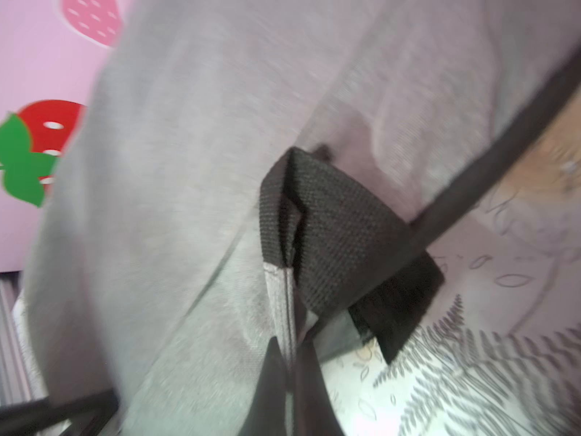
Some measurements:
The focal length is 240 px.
Q1. Verify: the spot at (563, 197) has smaller depth from the camera than the spot at (11, 81). (Y/N)
A1. Y

Q2. Verify: the spot at (540, 335) has smaller depth from the camera than the spot at (379, 403). (Y/N)
A2. Y

Q3. Verify: the spot at (213, 81) has smaller depth from the camera than the spot at (561, 274). (Y/N)
A3. N

Q4. Looking at this photo, what's the depth of the spot at (307, 402)? Round it. Answer in a sentence.
A4. The spot at (307, 402) sits about 6 centimeters away.

Q5. Give an estimate of the distance between the spot at (213, 81) and the spot at (540, 335). Round it. Tell me briefly.
A5. Estimated: 20 centimeters.

Q6. Please estimate how far the spot at (561, 274) lies from the spot at (307, 402). Round it. Tell me briefly.
A6. Looks like 12 centimeters.

